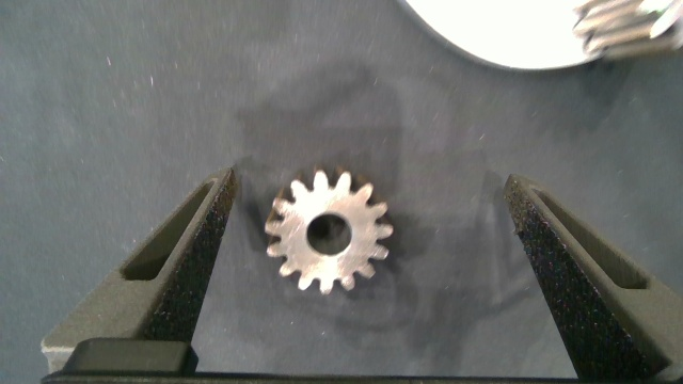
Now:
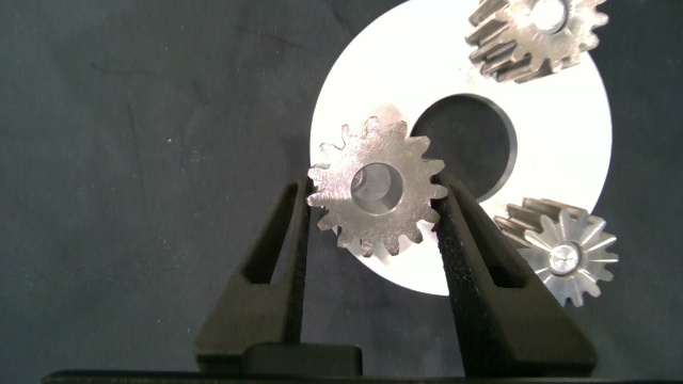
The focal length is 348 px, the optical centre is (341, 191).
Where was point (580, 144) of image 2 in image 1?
out of view
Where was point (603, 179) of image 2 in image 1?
out of view
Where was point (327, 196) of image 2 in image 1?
moved
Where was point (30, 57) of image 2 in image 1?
out of view
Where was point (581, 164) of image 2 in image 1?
out of view
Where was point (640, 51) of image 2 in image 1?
out of view
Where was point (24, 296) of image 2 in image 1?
out of view
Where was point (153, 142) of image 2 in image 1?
out of view
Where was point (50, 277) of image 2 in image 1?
out of view
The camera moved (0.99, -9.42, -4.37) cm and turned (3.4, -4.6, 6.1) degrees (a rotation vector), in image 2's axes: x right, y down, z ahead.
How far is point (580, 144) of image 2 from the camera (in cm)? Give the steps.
Match in image 1: out of view, so can't triangulate
Estimated depth ≈ 16.3 cm
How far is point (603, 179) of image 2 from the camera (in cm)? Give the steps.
Match in image 1: out of view, so can't triangulate
Estimated depth ≈ 16.5 cm
